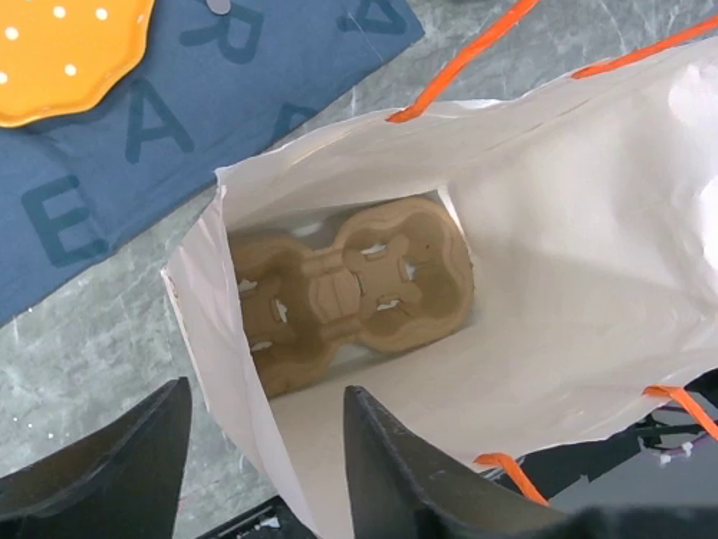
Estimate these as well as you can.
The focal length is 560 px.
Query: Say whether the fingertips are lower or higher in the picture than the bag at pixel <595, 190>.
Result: lower
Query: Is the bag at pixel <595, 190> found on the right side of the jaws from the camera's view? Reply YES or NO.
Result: YES
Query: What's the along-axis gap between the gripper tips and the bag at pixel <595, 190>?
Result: 15.4 cm
